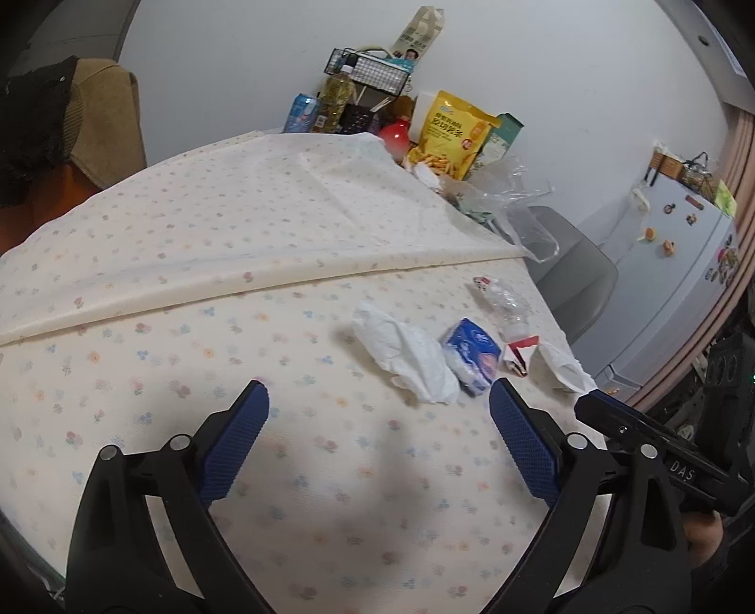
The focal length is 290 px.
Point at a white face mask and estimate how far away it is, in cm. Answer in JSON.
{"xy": [561, 363], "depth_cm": 25.1}
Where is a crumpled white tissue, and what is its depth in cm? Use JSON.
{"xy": [406, 352], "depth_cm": 18.1}
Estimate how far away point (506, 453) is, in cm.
19.6
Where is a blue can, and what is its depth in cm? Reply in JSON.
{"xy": [299, 111], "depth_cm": 55.4}
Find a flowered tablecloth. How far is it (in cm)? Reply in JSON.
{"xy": [141, 368], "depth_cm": 12.4}
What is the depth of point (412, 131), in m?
0.817
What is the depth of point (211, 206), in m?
0.262
